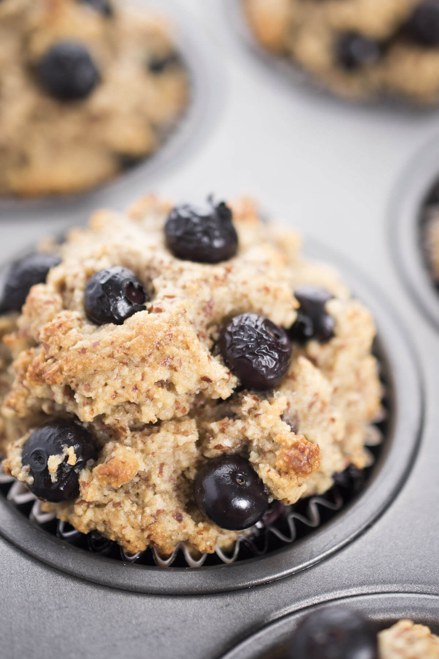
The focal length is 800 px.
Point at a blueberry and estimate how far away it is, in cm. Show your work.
Position in the image: (56, 447)
Opposite edges: (45, 498), (68, 420)
Size in the image = sqrt((68 - 45)^2 + (498 - 420)^2) = 81 px
Actual size ≈ 1.3 cm
Depth = focal length * actual size / size in the image = 800 * 1.3 / 81 = 12.8 cm
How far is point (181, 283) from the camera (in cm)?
13.7
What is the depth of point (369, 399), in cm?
15.2
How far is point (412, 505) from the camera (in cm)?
14.5
